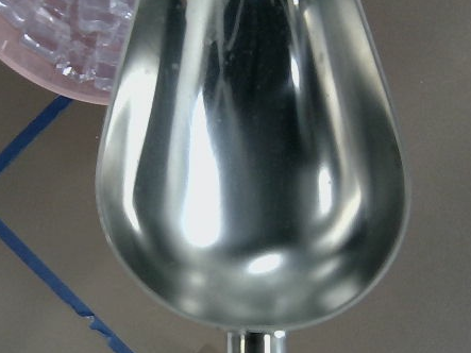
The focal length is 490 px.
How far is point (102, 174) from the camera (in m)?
0.118
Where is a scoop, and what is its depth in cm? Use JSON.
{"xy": [253, 198], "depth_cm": 10.1}
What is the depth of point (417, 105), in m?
0.347
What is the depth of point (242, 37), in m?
0.099
